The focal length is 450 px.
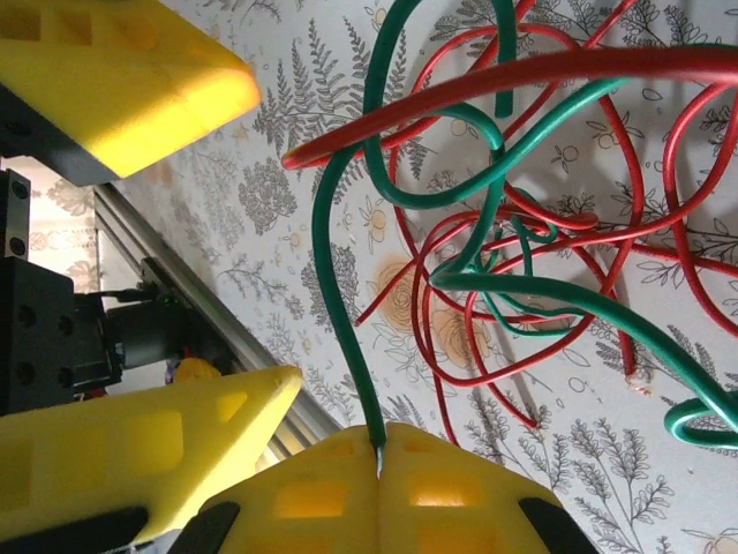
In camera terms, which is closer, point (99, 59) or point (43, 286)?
point (99, 59)

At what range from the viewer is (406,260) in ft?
0.767

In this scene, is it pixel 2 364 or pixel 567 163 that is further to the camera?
pixel 567 163

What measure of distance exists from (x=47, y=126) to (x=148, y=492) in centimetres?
10.2

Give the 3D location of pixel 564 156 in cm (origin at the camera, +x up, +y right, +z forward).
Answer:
(4.5, 7.2, 16.8)

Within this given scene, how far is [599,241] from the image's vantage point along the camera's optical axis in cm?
15.3

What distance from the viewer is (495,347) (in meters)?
0.204

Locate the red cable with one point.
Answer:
(600, 67)

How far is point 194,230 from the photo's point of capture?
0.417 m

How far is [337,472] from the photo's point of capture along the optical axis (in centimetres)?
7.0

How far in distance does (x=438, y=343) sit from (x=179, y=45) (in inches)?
6.62

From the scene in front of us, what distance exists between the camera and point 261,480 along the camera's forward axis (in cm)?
6.9

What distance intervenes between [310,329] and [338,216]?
8.4 centimetres

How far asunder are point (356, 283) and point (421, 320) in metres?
0.051

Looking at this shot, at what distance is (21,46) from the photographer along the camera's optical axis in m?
0.100

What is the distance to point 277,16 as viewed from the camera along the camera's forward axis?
27.8 centimetres

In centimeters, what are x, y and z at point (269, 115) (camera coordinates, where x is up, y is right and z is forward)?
(10.8, -6.9, 30.1)

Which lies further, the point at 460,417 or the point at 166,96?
the point at 460,417
